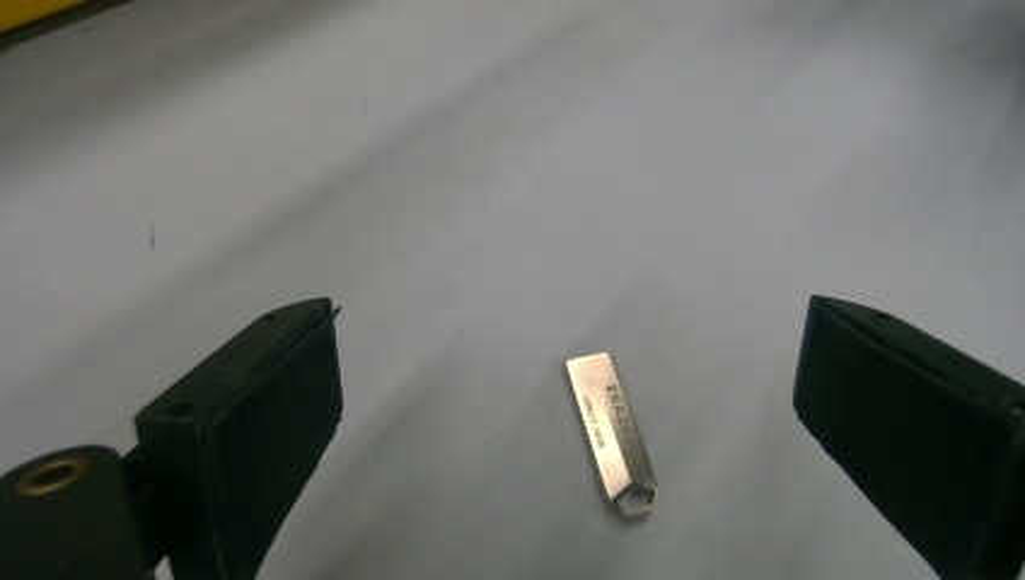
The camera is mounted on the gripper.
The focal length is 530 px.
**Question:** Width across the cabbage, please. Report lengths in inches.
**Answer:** I'd need a view that shows the cabbage, and this one doesn't.

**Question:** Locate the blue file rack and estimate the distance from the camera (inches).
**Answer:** No blue file rack in view, so I can't say.

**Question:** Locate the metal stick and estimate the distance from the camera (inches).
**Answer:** column 615, row 433, 4.9 inches

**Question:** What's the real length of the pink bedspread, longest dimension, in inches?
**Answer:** I don't see a pink bedspread.

